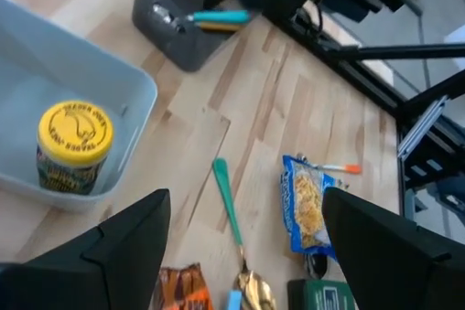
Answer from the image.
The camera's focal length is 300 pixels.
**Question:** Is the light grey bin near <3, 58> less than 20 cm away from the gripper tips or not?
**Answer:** no

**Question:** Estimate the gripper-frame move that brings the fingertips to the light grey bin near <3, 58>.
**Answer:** 23.6 cm to the left, 3.9 cm up and 22.0 cm forward

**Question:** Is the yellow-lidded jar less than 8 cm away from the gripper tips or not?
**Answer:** no

